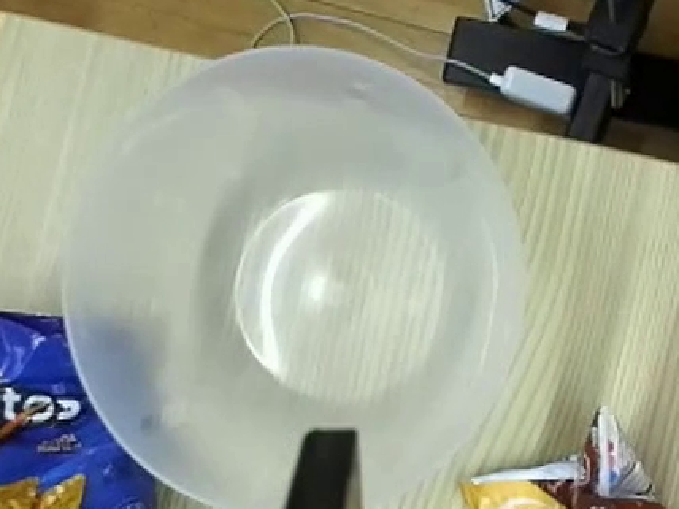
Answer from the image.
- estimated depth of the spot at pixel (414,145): 55.7 centimetres.
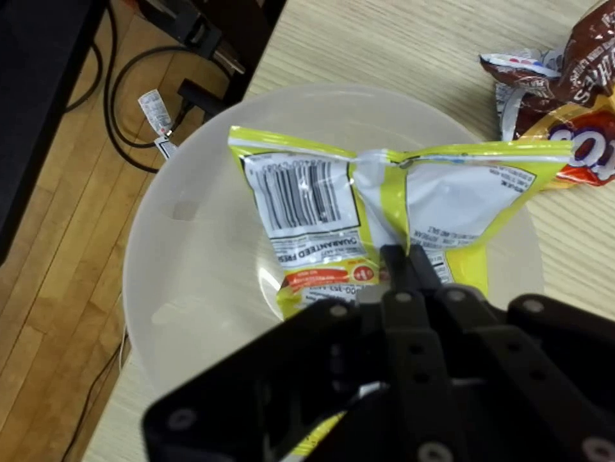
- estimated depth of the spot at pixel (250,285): 30.7 centimetres.
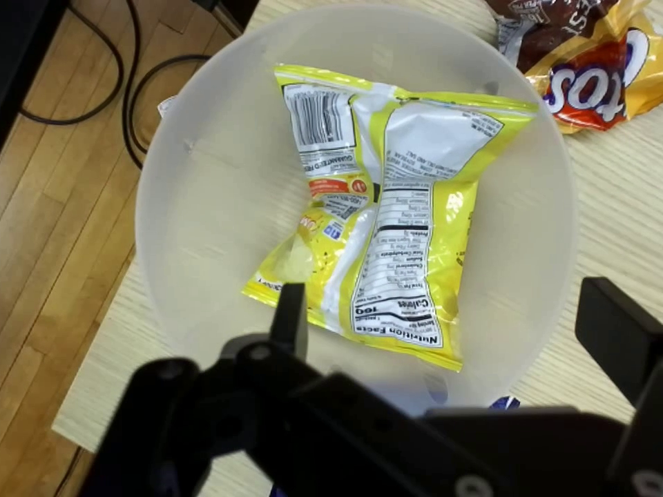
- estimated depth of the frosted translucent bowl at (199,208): 28.3 centimetres.
